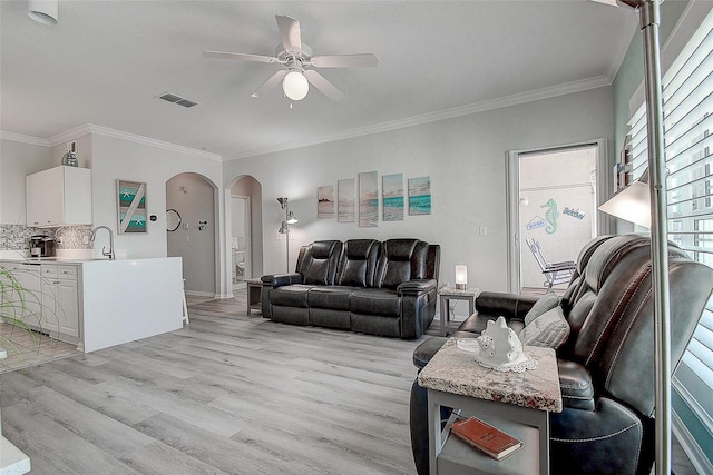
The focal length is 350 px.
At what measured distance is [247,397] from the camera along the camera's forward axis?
2475 millimetres

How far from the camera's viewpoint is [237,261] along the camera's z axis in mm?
7727

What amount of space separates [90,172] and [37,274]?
149cm

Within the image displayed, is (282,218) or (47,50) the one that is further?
(282,218)

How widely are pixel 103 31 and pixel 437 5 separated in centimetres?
247

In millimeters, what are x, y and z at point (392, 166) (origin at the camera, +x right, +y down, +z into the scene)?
(503, -990, 4879)

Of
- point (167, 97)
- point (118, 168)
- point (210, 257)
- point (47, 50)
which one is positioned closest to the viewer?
point (47, 50)

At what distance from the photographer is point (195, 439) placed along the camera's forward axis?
6.43ft

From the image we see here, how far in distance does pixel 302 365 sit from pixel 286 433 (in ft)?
3.49

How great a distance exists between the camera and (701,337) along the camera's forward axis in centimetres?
163

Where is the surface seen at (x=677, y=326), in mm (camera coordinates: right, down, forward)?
(1082, 300, 1183)

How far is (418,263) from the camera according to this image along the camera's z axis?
437 centimetres

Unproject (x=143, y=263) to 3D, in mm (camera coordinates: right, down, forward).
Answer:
(-2484, 298, 4090)

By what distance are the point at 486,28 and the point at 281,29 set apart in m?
1.56

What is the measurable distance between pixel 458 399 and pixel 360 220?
421 centimetres

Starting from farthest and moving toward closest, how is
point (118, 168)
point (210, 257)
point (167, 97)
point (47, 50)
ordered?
1. point (210, 257)
2. point (118, 168)
3. point (167, 97)
4. point (47, 50)

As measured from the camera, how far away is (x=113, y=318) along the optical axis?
12.5 feet

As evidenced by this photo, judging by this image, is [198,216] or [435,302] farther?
[198,216]

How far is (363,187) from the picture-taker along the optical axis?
201 inches

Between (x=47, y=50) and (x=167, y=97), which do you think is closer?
(x=47, y=50)

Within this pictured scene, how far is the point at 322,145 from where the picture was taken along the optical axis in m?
5.51

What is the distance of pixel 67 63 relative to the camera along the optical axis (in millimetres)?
3113

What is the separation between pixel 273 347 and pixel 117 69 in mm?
3020
